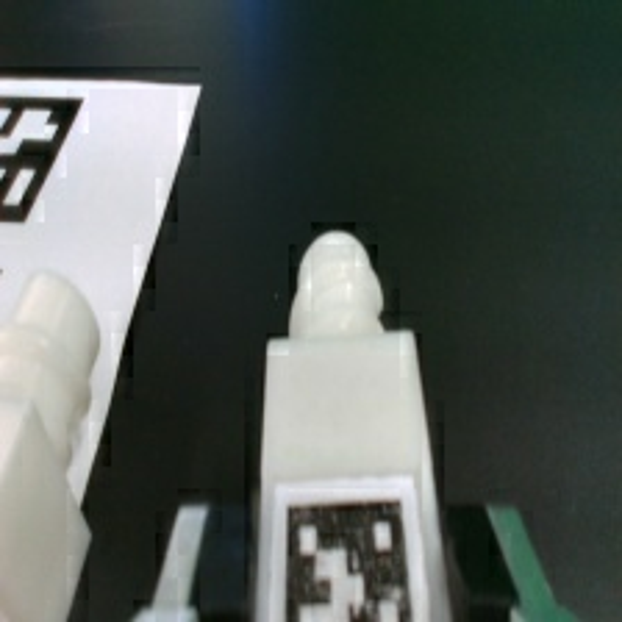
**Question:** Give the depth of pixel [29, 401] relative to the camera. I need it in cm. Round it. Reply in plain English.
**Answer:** Pixel [29, 401] sits about 9 cm away.

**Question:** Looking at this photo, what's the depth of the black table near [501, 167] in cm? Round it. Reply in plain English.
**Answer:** The black table near [501, 167] sits about 17 cm away.

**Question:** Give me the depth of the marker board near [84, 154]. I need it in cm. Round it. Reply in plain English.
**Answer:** That's 18 cm.

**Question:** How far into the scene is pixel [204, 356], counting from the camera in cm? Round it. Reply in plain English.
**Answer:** Somewhere near 13 cm.

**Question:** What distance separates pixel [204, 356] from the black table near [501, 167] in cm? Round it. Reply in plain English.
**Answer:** Roughly 12 cm in a straight line.

